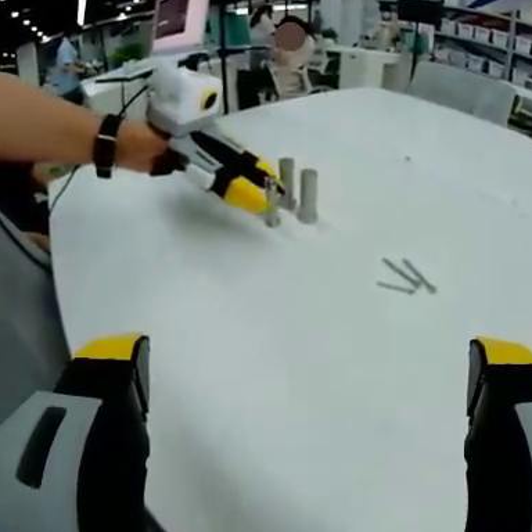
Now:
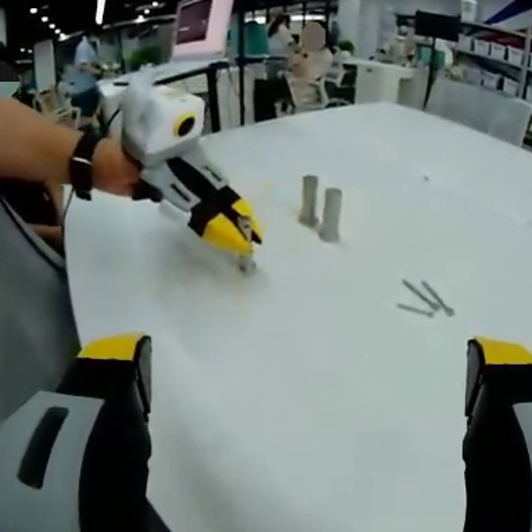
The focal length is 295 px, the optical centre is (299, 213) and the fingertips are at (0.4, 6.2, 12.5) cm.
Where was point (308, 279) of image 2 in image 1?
[287, 261]
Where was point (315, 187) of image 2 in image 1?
[291, 169]
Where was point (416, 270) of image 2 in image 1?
[398, 249]
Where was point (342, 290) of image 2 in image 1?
[322, 270]
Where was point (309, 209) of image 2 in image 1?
[287, 191]
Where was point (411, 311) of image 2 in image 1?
[391, 289]
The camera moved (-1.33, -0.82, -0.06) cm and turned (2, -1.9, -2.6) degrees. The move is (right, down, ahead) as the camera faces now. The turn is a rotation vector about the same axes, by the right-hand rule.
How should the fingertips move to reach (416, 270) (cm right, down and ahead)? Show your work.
Match in image 1: (398, 249)
Lens distortion: small
Corrected for the turn = (398, 249) rotated by (-2, 1.9, 2.6) degrees = (408, 265)
Shift in x = 408 - 416 = -8 px, too small to triangulate
Depth by eye ≈ 31.5 cm
Right of the camera ≈ 13.4 cm
Down from the camera ≈ 6.6 cm
From the fingertips = (right, down, depth) - fingertips = (13.4, 6.6, 31.5) - (0.4, 6.2, 12.5) = (13.0, 0.4, 19.0) cm
If I closed now, would that point be between the fingertips? no
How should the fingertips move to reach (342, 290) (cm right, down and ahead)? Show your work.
Match in image 1: (322, 270)
Lens distortion: too large to triangulate
Depth by eye ≈ 29.2 cm
Right of the camera ≈ 4.4 cm
Down from the camera ≈ 7.9 cm
From the fingertips = (right, down, depth) - fingertips = (4.4, 7.9, 29.2) - (0.4, 6.2, 12.5) = (4.0, 1.7, 16.7) cm
If I closed now, would that point be between the fingertips? no
